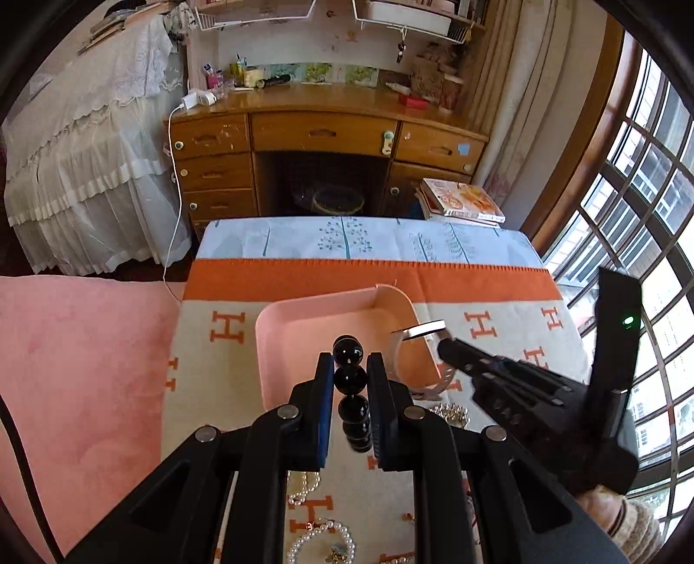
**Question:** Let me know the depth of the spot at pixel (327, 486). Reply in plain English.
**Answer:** The spot at pixel (327, 486) is at a depth of 22.1 centimetres.

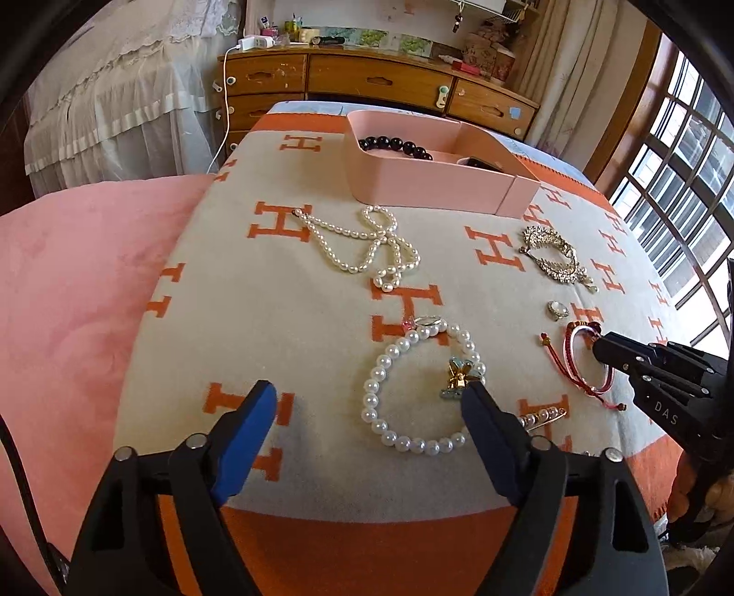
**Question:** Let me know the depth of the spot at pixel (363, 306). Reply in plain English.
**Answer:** The spot at pixel (363, 306) is at a depth of 16.7 centimetres.

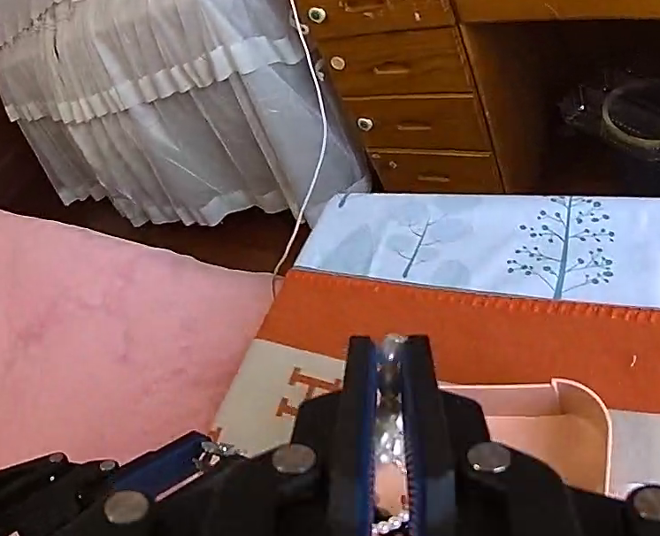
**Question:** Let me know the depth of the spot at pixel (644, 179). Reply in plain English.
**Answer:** The spot at pixel (644, 179) is at a depth of 99.8 centimetres.

